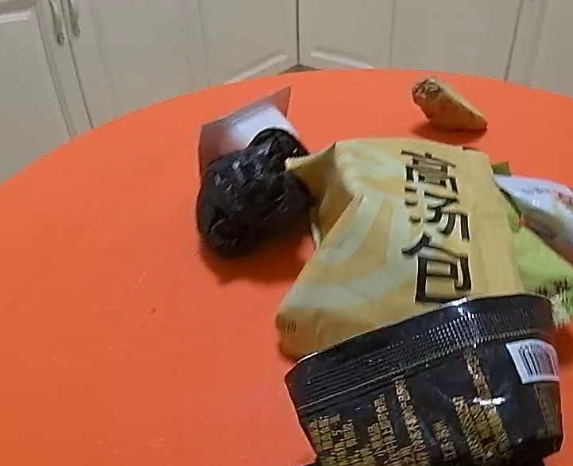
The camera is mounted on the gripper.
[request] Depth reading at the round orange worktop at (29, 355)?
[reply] The range from the camera to the round orange worktop at (29, 355) is 7.6 inches.
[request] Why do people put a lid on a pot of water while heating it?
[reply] To make it boil faster.
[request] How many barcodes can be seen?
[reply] One
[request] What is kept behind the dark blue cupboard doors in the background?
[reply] The doors are white; their contents aren't visible.
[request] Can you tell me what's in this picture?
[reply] Several packets, a crumpled black bag and a small brownish piece lie on an orange surface in a room with cupboards.
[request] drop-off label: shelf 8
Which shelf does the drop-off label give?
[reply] The label gives shelf 8.
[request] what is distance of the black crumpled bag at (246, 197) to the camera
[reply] The camera is separated from the black crumpled bag at (246, 197) by 8.0 inches.
